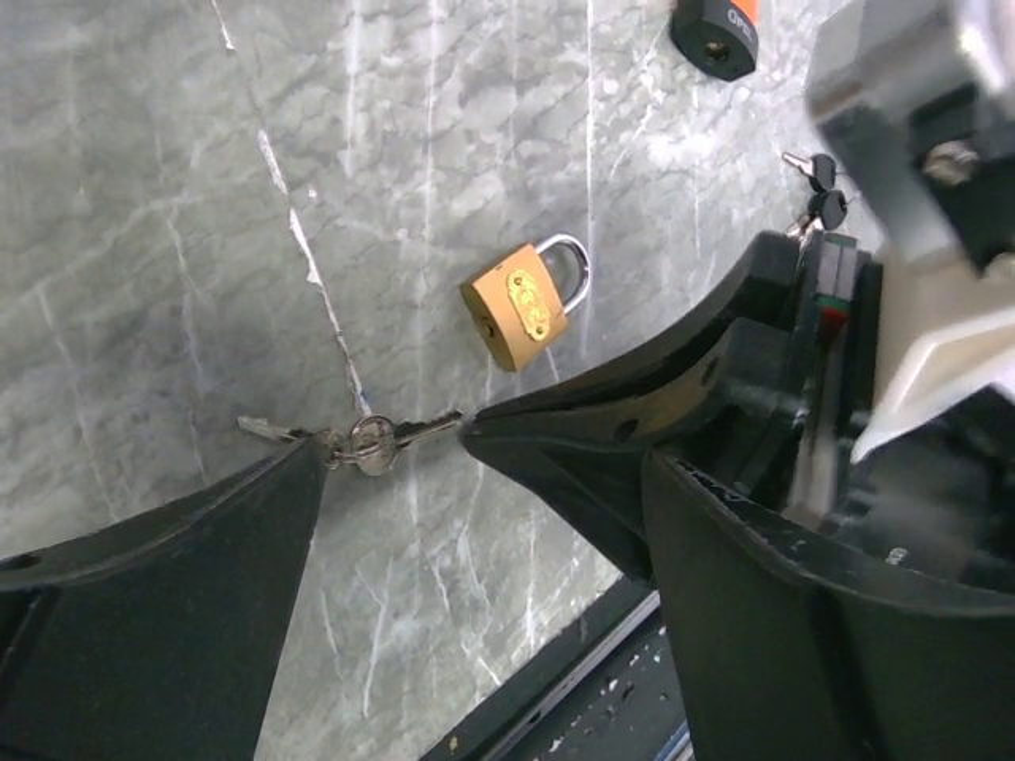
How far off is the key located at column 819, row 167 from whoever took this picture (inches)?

14.6 in

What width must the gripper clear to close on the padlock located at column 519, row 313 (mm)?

36 mm

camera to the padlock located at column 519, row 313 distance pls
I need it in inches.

8.7 in

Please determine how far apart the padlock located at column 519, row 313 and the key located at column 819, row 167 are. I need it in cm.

25.9 cm

